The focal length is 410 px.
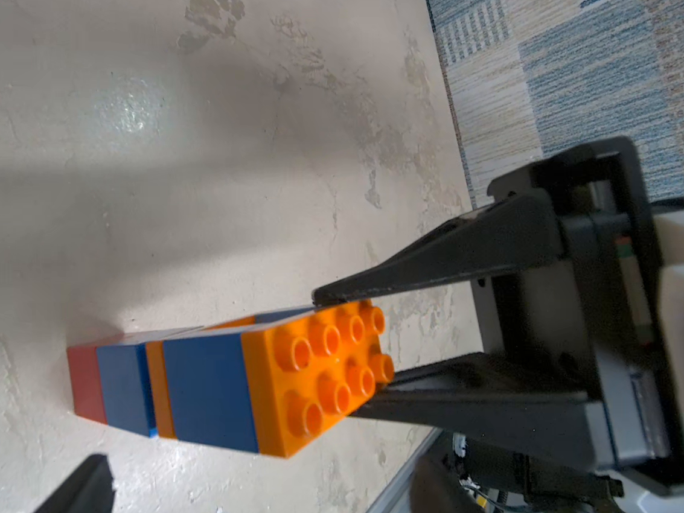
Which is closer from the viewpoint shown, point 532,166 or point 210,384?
point 210,384

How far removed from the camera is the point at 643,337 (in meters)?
0.138

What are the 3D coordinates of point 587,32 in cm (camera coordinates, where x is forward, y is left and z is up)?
(65.2, -34.0, 30.1)

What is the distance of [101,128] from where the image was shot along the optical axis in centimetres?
20.7

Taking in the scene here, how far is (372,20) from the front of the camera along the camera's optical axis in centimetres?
51.7

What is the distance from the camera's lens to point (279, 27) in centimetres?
35.7

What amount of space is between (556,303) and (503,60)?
666 millimetres

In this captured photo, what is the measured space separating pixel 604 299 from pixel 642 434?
0.038m

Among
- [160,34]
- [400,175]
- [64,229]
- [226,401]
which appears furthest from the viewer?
[400,175]

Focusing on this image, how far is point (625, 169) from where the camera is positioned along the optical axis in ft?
0.468

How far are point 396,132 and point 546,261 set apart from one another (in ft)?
1.342

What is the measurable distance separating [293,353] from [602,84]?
0.704 m

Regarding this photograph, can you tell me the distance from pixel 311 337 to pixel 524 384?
7.6 cm

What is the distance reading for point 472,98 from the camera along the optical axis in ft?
2.426

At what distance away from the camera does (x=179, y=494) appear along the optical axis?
21.4cm

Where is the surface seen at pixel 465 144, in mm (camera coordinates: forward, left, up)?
(752, -202, 182)

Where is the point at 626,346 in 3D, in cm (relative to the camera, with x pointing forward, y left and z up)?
(13.8, -8.0, -2.4)

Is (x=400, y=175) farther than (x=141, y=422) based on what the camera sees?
Yes

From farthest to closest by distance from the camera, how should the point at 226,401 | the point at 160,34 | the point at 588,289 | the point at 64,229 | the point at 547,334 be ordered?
1. the point at 160,34
2. the point at 64,229
3. the point at 547,334
4. the point at 588,289
5. the point at 226,401

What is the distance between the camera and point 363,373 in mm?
140

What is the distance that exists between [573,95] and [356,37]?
37.2cm

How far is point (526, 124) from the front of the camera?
705mm

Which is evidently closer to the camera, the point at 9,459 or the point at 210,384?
the point at 210,384
